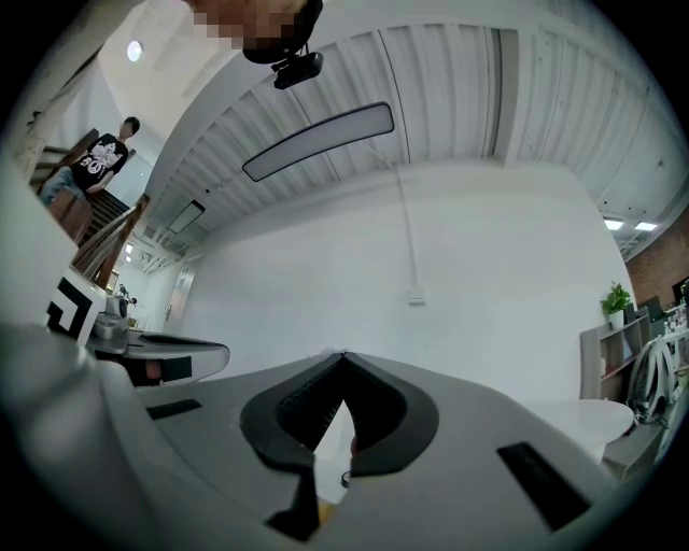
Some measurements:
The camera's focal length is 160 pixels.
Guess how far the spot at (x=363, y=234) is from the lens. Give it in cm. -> Maybe 120.9 centimetres.
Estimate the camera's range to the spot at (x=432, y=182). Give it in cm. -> About 119.0 centimetres from the camera.
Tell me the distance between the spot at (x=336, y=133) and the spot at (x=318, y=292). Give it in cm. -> My estimate is 109.3 centimetres.
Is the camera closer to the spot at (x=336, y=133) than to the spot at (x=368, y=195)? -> Yes.
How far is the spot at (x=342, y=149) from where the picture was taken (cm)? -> Its depth is about 132.6 centimetres.
